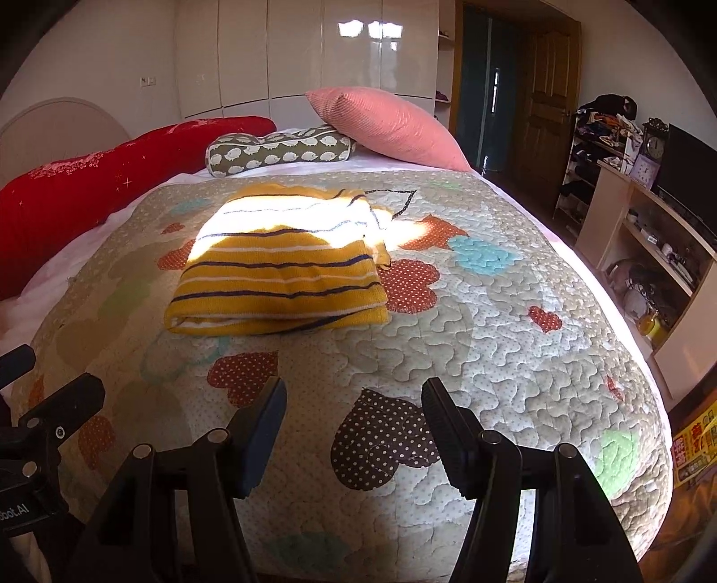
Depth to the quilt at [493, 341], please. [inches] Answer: The quilt at [493, 341] sits about 8.9 inches away.
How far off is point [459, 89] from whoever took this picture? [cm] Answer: Point [459, 89] sits about 191.6 centimetres away.
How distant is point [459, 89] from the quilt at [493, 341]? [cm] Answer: Around 291.2 centimetres.
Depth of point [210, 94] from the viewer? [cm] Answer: The camera is 151.9 centimetres from point [210, 94].
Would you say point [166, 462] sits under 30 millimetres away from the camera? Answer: no
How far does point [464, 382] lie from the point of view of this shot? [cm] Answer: I'd say 20.0 centimetres.
